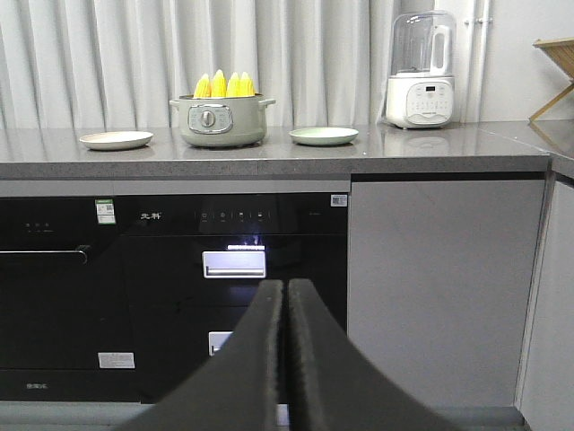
Query: What distance is there between the pale green pot at <220, 124> and the countertop at <270, 161>? Report lengths in centimetres.
Result: 22.4 centimetres.
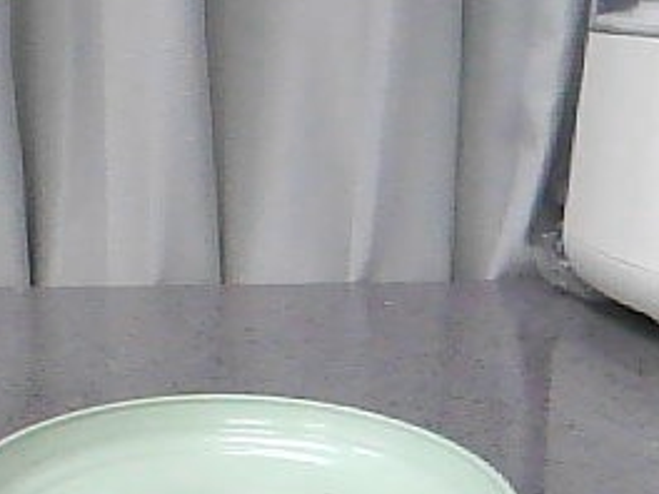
Query: What distance is there between pixel <23, 31> and pixel <405, 23>? Report lengths in centimetres.
Result: 24.0 centimetres.
